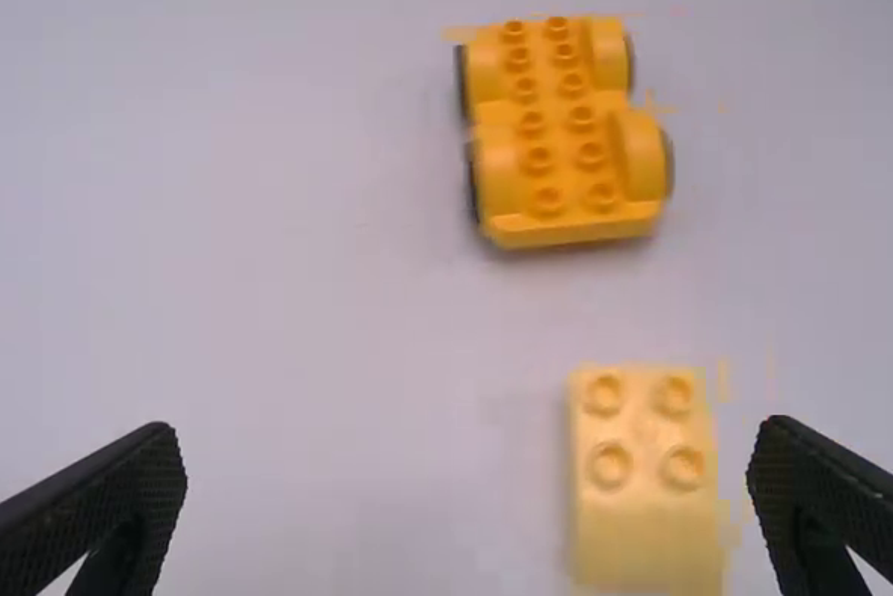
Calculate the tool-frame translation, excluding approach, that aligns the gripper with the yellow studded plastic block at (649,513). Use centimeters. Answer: Right by 4 cm, then down by 4 cm
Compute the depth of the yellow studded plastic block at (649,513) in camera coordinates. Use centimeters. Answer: 13 cm
